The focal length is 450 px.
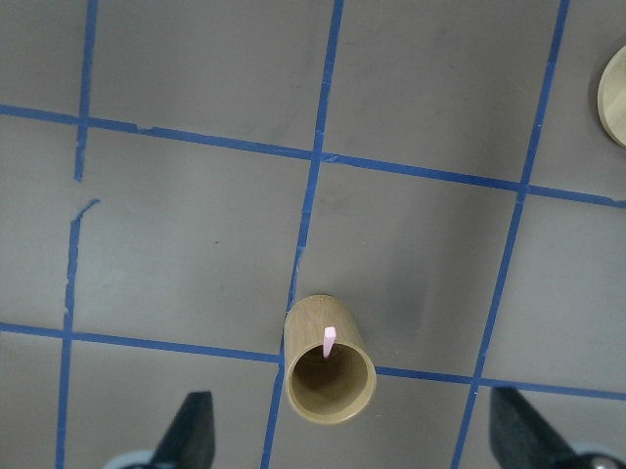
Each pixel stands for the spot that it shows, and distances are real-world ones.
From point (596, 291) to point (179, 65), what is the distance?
0.534m

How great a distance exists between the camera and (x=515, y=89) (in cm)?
48.7

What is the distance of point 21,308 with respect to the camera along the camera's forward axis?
500mm

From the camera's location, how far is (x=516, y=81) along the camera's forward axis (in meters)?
0.485

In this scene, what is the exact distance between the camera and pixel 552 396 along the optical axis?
561 mm

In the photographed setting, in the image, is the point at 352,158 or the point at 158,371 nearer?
the point at 352,158

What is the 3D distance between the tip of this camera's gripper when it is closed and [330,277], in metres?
0.354

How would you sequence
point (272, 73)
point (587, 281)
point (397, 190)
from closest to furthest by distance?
point (272, 73) < point (397, 190) < point (587, 281)

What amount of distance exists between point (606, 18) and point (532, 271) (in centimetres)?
28.3

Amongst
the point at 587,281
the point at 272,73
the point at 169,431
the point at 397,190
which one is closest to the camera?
the point at 169,431

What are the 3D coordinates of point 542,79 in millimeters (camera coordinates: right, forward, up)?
(244, 486, 166)

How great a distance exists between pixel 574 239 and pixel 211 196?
1.359 ft

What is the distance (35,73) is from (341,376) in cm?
43.5

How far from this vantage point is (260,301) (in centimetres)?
51.4

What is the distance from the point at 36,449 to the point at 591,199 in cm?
70.7

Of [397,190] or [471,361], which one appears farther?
[471,361]

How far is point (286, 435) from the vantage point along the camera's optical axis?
1.800 feet

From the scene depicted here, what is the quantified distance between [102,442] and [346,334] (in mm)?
341

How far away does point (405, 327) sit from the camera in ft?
1.743

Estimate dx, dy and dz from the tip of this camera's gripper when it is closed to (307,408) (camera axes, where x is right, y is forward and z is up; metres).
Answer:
(-0.019, 0.255, -0.101)

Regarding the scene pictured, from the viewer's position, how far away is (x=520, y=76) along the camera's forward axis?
48.4 cm

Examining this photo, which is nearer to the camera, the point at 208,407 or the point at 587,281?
the point at 208,407

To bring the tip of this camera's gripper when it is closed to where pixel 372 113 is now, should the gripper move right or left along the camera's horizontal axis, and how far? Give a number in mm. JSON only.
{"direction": "right", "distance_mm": 49}

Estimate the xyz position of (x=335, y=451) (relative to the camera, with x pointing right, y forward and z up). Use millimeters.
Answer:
(24, 557, -266)

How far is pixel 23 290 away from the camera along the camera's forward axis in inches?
19.53

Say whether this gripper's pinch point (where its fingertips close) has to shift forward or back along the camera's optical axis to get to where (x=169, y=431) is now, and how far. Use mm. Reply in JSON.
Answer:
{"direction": "back", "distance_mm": 40}

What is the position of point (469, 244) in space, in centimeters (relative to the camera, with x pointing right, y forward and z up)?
(17.5, 51.7, -1.2)
